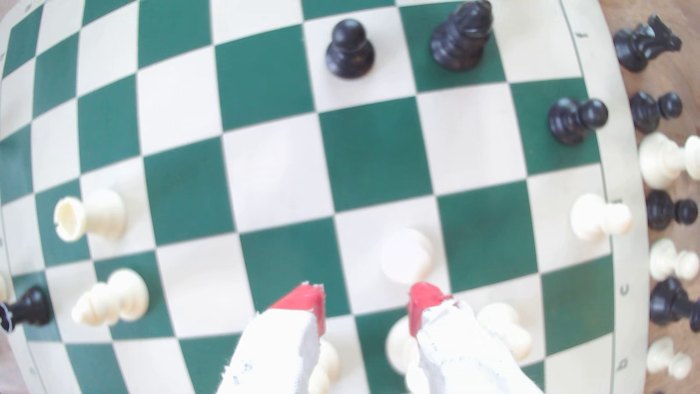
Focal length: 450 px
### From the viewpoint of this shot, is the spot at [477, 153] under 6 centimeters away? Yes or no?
no

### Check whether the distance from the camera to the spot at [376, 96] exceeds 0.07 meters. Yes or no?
yes

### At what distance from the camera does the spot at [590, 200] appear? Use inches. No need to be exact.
6 inches

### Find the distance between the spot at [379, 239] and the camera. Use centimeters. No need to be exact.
16 centimeters

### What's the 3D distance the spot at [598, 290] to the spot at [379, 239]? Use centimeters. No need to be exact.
10 centimeters

